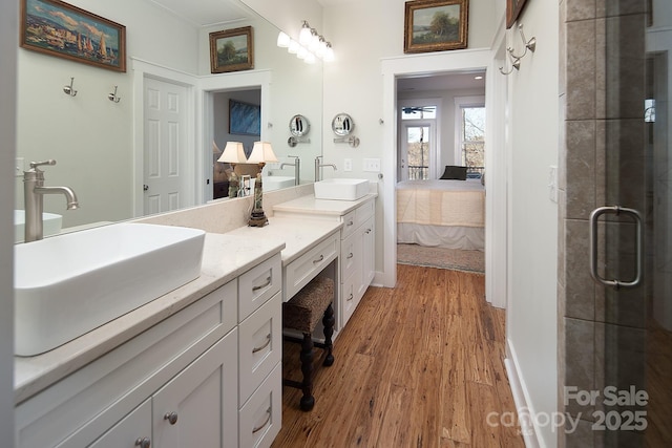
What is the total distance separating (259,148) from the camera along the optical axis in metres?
2.23

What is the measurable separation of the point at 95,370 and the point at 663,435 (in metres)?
1.33

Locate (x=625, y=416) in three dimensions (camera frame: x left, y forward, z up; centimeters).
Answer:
(-81, 103, -54)

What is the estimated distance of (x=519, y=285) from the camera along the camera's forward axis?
1.87m

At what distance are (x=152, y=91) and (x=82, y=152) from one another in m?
0.41

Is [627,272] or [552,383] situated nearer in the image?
[627,272]

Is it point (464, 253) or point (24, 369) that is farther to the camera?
point (464, 253)

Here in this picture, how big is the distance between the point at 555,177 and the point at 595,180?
148 mm

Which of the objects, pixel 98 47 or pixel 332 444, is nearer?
pixel 98 47

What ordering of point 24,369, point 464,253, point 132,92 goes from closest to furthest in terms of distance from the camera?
1. point 24,369
2. point 132,92
3. point 464,253

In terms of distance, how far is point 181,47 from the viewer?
163cm

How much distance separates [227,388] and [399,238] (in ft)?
13.3

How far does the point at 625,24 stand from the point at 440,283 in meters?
2.90

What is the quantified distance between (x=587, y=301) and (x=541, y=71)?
0.85 m

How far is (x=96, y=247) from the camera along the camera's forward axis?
3.69 ft

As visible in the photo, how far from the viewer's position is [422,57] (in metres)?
3.16

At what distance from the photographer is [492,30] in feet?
9.65

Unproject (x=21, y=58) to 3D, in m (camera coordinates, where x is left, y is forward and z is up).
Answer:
(0.90, 1.05, 0.47)

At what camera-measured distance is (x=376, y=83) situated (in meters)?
3.31

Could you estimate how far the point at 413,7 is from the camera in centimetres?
312

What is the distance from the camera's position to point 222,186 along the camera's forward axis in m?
1.96

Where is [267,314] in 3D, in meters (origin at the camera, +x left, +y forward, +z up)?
(0.25, 1.35, -0.33)

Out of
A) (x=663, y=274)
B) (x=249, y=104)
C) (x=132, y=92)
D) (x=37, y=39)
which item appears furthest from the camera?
(x=249, y=104)
